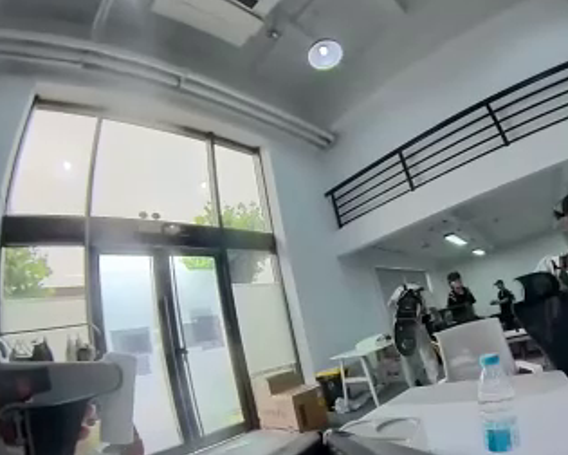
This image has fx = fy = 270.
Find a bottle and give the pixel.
(496,410)
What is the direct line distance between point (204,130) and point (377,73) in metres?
~3.23m.
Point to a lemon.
I don't see a lemon.
